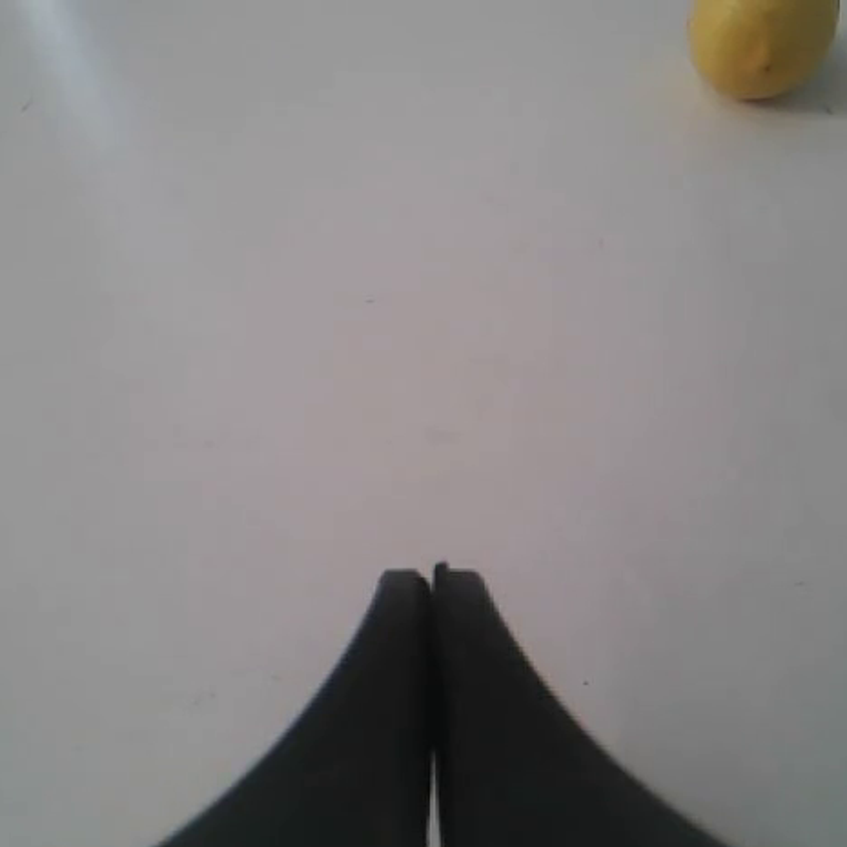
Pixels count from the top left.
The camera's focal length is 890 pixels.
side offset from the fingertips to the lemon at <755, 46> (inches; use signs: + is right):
+5
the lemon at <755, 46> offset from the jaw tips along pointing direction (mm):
265
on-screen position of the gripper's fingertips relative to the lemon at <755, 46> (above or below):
below
